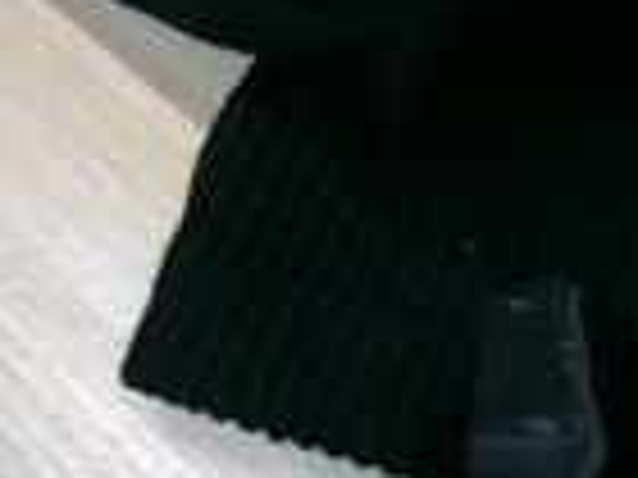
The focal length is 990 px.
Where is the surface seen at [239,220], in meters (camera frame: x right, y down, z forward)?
(-0.008, -0.002, 0.107)

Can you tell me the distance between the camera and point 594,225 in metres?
0.096

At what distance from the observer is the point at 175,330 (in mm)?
105

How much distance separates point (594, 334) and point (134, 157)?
0.250 ft

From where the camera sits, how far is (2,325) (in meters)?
0.145

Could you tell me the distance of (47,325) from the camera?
142mm

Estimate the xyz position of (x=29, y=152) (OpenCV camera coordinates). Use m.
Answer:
(-0.039, -0.012, 0.152)

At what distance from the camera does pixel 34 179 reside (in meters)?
0.150

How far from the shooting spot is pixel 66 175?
14.9cm

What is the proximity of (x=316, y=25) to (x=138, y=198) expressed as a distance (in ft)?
0.143

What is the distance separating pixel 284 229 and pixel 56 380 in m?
0.049

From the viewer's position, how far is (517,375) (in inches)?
3.08

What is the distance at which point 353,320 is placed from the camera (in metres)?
0.100

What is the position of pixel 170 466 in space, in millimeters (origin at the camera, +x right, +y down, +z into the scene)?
(-18, 29, 129)

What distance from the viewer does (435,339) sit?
3.83 inches

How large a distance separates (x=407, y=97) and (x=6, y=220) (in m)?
0.071
